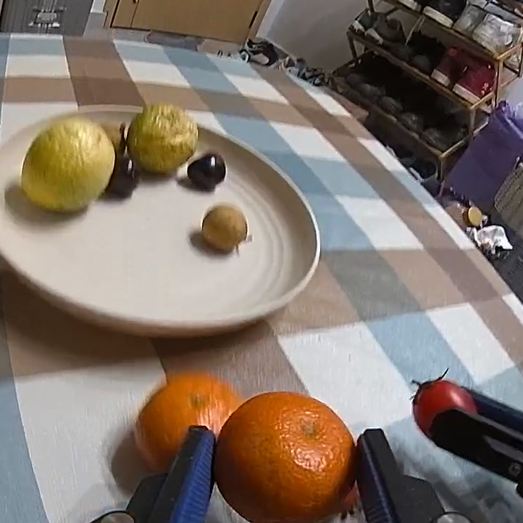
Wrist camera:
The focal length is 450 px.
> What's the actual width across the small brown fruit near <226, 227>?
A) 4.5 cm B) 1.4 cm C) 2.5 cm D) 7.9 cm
C
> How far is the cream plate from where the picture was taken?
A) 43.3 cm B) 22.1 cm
B
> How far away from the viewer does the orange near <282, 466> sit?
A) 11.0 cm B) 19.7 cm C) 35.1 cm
A
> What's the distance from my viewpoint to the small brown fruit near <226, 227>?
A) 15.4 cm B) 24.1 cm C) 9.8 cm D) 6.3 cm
B
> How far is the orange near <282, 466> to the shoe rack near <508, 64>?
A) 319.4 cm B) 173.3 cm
B
